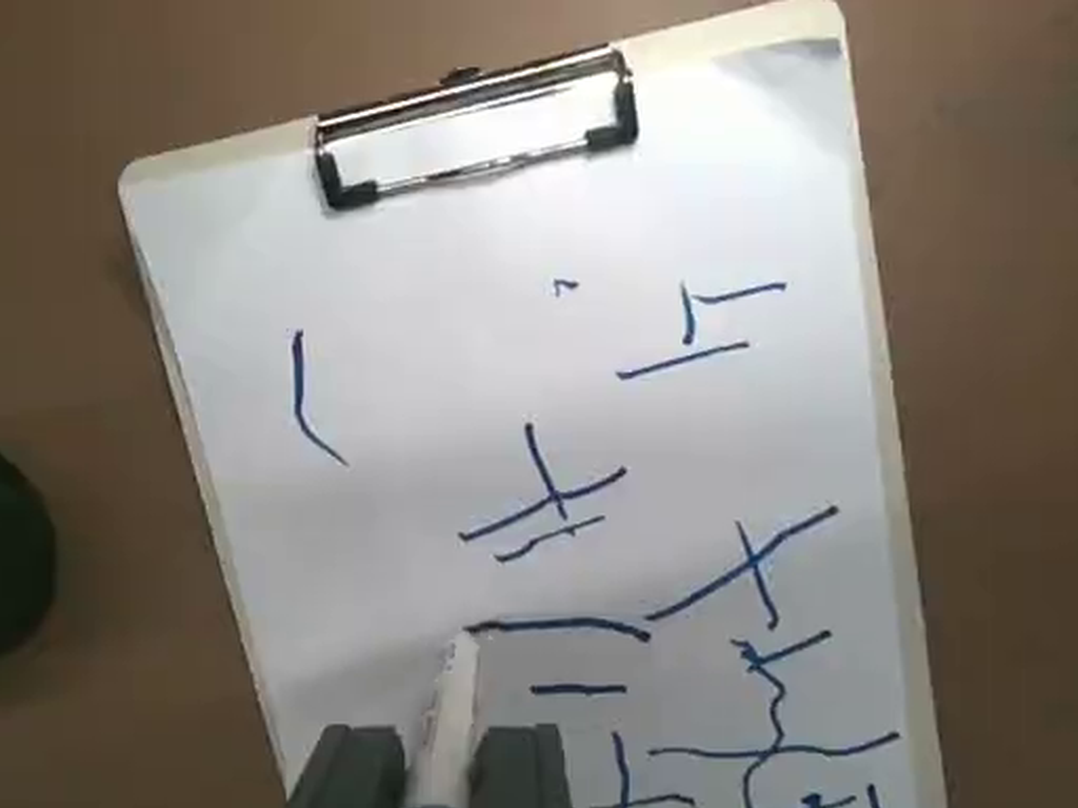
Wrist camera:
the metal clip length estimate (m)	0.10
depth reading for the metal clip (m)	0.24
the metal clip grasp width (m)	0.03
